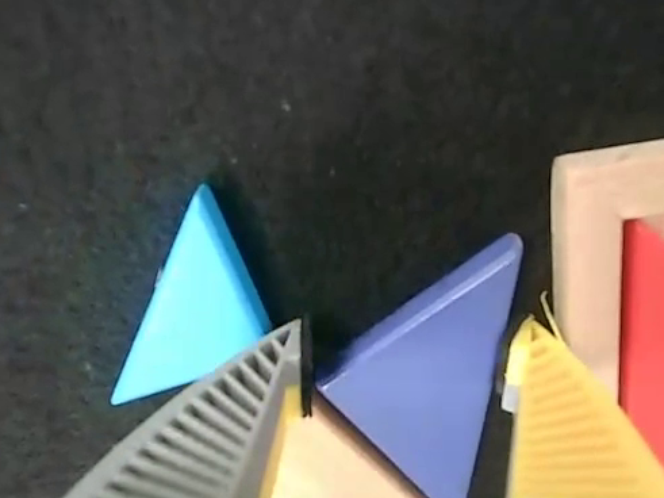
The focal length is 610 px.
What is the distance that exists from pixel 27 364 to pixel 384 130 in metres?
0.085

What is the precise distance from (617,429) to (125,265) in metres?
0.088

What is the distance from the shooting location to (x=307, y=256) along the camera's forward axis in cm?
11.5

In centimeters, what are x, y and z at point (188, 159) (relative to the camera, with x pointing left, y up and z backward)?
(2.5, 1.5, -10.6)

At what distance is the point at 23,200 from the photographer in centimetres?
11.0

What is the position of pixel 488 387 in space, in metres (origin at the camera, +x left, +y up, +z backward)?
(-0.031, -0.027, -0.122)

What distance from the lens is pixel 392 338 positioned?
0.385ft

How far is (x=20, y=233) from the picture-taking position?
113mm

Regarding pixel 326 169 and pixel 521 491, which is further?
pixel 326 169

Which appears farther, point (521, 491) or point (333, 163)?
point (333, 163)

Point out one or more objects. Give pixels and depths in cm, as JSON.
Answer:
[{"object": "light blue triangle", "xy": [194, 302], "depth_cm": 11.0}, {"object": "dark blue triangle", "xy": [430, 383], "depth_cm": 12.1}]

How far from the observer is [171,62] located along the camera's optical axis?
100mm

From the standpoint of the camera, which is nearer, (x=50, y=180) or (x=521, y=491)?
(x=521, y=491)

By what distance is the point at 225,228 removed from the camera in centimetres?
10.9

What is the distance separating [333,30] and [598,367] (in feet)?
0.259

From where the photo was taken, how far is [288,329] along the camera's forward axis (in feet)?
0.377

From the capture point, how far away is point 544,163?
0.106 m

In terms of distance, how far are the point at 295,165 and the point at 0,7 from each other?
52mm
